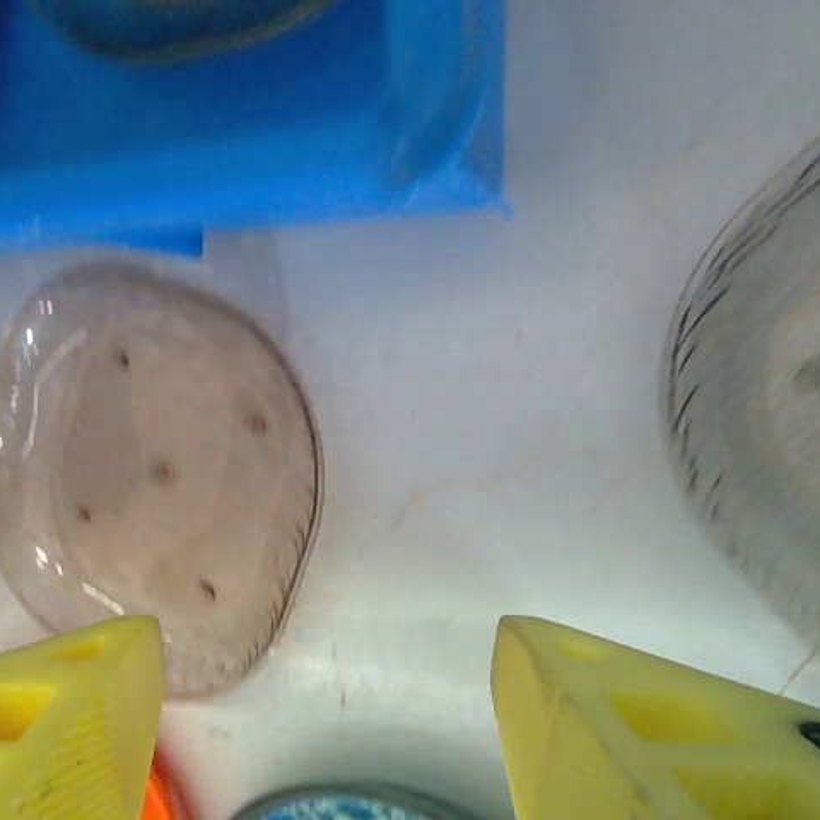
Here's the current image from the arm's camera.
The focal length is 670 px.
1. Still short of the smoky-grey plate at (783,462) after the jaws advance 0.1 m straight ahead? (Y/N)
N
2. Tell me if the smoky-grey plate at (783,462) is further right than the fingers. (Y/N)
Y
